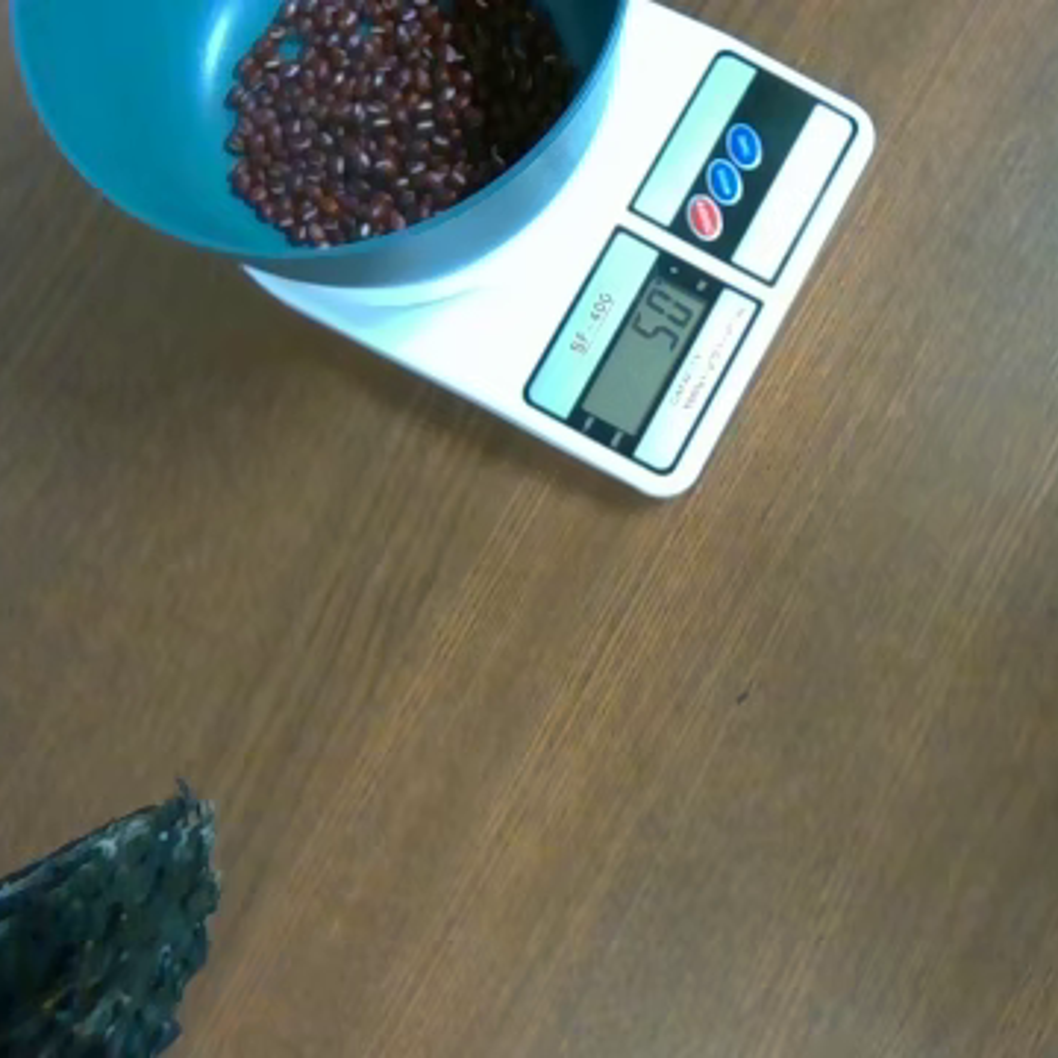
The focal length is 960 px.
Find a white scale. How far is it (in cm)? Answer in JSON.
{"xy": [598, 333], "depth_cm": 31.5}
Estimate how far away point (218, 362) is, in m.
0.342
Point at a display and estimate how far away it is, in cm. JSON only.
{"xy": [671, 310], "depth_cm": 31.8}
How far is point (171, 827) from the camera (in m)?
0.089
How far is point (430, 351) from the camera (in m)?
0.315
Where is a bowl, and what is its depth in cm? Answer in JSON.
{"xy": [127, 60], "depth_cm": 28.1}
